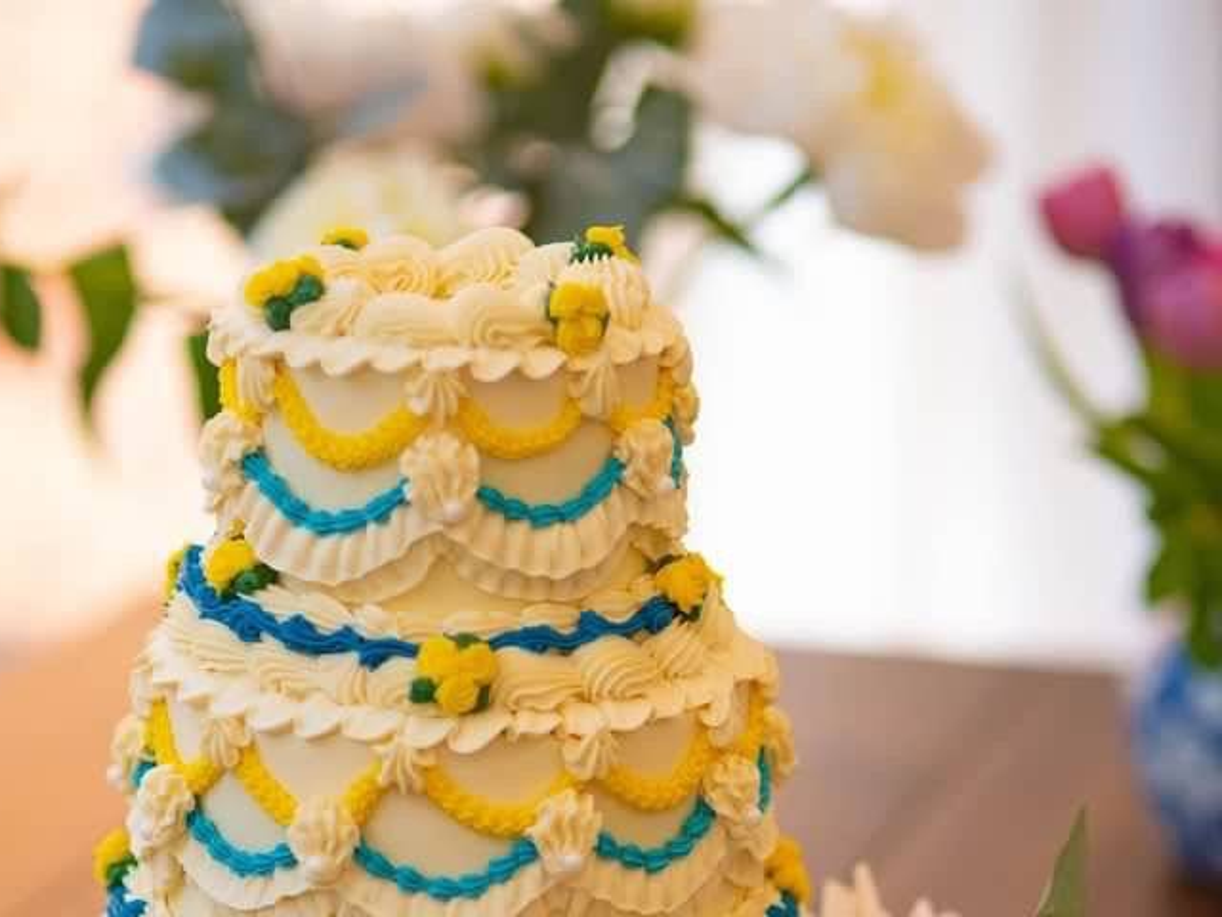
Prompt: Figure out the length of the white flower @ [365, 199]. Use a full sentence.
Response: At full length, the white flower @ [365, 199] measures close to 105 millimetres.

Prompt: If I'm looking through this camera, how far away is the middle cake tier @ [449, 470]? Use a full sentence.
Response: The middle cake tier @ [449, 470] lies at roughly 1069 millimetres from the camera.

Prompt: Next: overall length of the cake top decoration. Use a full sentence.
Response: Along its longest axis, the cake top decoration measures 151 millimetres.

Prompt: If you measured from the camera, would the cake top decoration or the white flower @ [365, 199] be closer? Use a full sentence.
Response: Checking the cake top decoration against the white flower @ [365, 199], the one with less depth is the cake top decoration.

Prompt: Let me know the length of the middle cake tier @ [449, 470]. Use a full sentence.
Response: The longest visible dimension of the middle cake tier @ [449, 470] is 160 millimetres.

